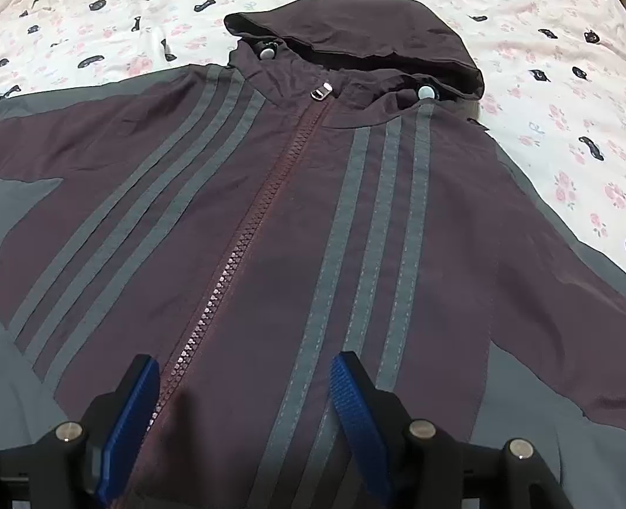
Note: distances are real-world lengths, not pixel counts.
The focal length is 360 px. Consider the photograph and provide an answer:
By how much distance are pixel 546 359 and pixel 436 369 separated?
6.0 cm

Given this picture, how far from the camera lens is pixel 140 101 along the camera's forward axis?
0.224 meters

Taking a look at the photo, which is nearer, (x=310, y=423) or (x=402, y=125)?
(x=310, y=423)

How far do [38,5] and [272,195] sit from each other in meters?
0.863

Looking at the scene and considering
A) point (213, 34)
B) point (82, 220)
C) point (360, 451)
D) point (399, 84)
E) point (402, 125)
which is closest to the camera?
point (360, 451)

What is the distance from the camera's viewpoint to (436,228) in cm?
18.0

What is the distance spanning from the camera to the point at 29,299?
0.148m

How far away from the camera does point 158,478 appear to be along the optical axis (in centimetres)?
12.2

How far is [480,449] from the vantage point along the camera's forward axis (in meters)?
0.075

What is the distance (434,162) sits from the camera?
0.195 meters

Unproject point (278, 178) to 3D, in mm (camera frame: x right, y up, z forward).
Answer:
(-19, 42, 199)

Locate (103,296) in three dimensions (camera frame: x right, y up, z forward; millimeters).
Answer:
(-103, -21, 156)

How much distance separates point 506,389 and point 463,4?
0.504 meters

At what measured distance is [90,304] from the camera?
0.502 ft

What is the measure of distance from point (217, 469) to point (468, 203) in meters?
0.179

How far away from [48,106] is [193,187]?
0.201 metres

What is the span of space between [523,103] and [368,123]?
19.0 cm

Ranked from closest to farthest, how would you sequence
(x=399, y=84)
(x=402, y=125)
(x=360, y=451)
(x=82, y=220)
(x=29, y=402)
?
1. (x=360, y=451)
2. (x=29, y=402)
3. (x=82, y=220)
4. (x=402, y=125)
5. (x=399, y=84)

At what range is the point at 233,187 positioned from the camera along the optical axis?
19.6 centimetres

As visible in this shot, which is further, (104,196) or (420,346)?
(104,196)

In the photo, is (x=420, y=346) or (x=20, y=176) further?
(x=20, y=176)

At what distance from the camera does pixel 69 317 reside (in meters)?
0.148

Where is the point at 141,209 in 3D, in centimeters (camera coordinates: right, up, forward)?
(-9.4, 2.5, 18.2)
